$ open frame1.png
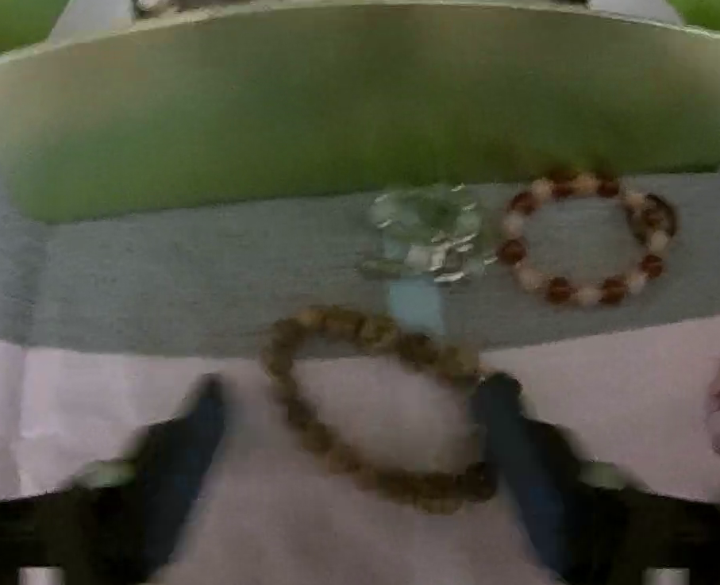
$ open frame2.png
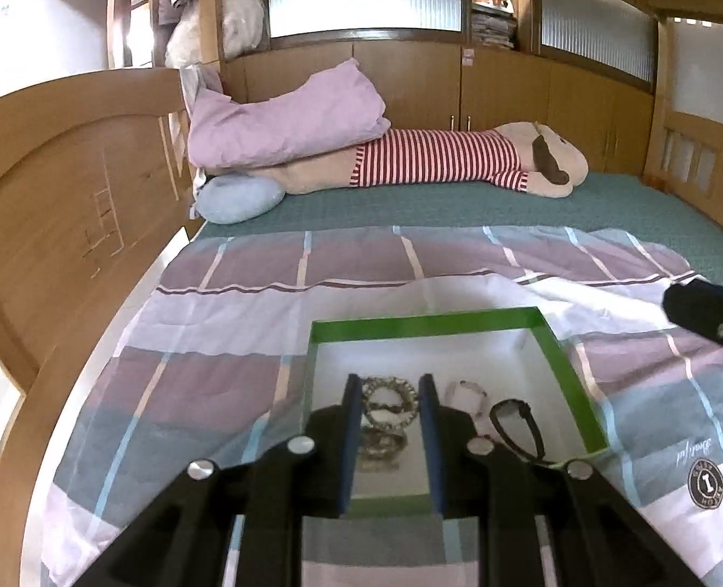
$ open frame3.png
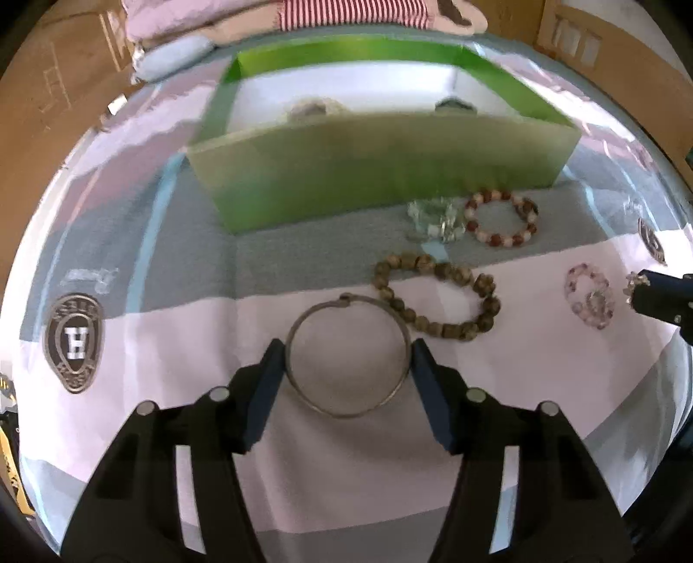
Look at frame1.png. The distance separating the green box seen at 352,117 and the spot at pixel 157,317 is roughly 8.1 cm.
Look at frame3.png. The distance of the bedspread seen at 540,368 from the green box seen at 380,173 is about 15.1 cm.
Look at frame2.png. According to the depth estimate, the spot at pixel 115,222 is 49.5 cm from the camera.
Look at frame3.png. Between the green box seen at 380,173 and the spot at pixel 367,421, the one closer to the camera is the spot at pixel 367,421.
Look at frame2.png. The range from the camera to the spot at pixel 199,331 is 48.2 cm.
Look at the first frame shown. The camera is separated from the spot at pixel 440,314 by 14.1 cm.
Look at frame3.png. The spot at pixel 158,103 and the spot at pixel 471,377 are 60.0 cm apart.
